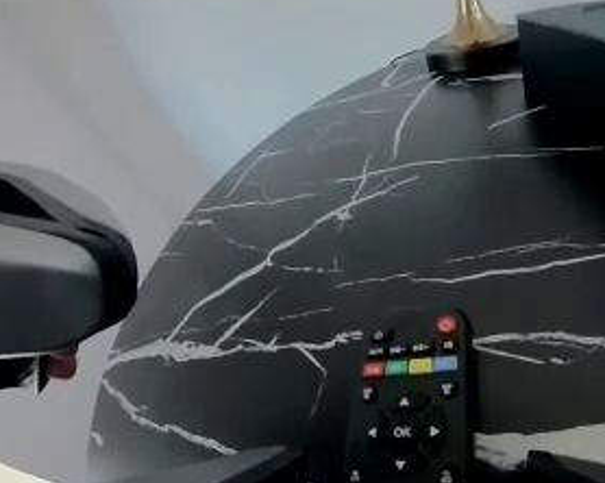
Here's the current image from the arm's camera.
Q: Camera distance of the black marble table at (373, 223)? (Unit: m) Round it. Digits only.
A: 0.20
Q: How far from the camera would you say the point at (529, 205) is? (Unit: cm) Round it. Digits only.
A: 15
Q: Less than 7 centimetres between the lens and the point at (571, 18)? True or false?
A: false
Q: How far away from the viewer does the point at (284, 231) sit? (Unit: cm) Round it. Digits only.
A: 25
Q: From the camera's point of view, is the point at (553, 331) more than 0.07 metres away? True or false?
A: true
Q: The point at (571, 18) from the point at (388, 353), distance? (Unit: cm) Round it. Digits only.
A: 25
